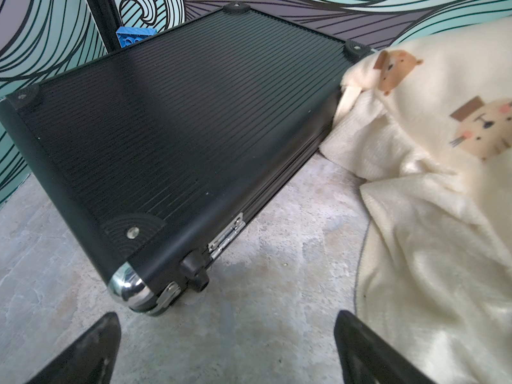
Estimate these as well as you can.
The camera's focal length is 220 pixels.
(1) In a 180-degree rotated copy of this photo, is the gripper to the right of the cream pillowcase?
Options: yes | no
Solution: yes
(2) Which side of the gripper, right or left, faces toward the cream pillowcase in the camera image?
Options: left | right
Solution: right
